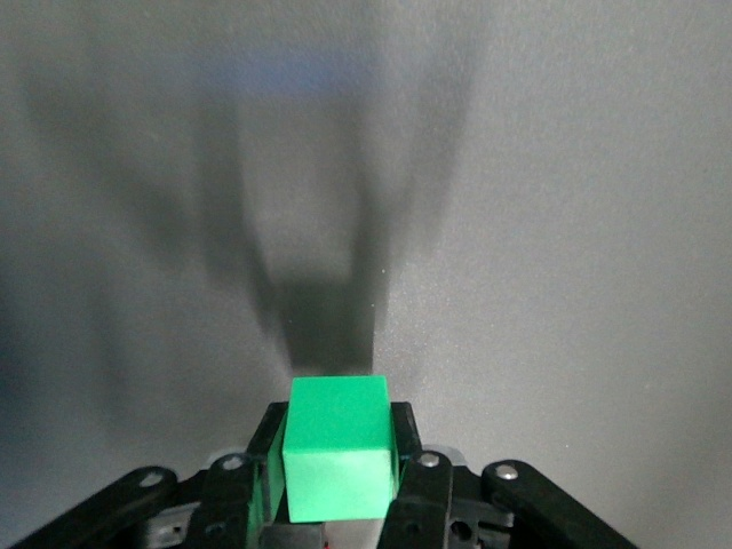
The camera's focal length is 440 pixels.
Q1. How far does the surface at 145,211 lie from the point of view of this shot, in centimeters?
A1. approx. 15.5cm

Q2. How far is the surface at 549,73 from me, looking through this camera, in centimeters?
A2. approx. 13.8cm

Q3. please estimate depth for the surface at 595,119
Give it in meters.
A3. approx. 0.145m

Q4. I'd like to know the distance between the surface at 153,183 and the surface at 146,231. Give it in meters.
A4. approx. 0.019m

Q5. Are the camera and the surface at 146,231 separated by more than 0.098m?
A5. yes

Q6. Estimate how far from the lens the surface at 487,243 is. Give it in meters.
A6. approx. 0.165m

